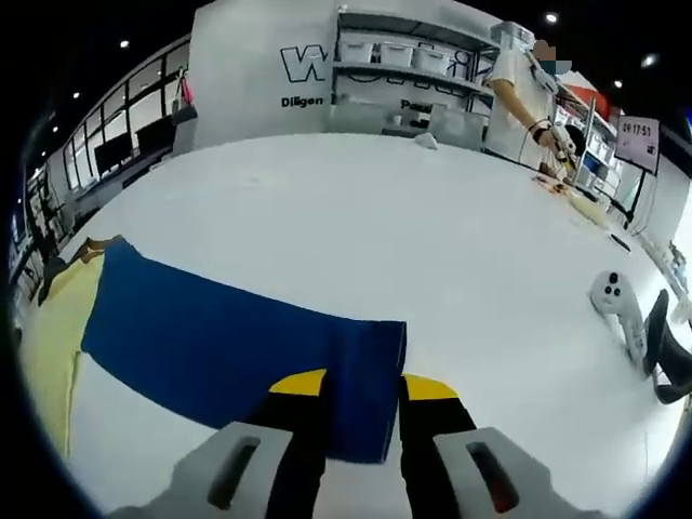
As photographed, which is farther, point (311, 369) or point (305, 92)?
point (305, 92)

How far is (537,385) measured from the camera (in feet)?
0.366

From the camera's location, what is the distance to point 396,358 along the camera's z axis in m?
0.122

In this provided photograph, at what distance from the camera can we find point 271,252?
0.205 m

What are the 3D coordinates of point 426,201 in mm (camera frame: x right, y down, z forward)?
(97, -101, 310)

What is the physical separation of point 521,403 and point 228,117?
9.508 feet

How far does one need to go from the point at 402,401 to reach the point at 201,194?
429mm

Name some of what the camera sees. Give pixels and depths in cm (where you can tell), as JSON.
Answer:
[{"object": "white controller", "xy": [616, 297]}, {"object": "blue sleeve", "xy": [238, 346], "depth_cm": 12.9}]

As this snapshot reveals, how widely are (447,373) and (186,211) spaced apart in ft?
1.276

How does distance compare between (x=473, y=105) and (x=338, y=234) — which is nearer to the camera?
(x=338, y=234)

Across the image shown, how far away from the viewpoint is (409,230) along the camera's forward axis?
0.244 m

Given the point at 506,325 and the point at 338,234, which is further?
the point at 338,234

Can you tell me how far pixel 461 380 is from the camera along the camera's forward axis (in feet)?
0.400

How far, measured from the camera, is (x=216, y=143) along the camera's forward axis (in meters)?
1.937

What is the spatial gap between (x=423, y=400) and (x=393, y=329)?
6.3cm

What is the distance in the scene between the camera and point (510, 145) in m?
0.751

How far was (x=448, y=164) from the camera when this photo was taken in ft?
1.657

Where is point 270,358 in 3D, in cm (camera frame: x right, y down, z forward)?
(-5.4, 5.3, 12.5)
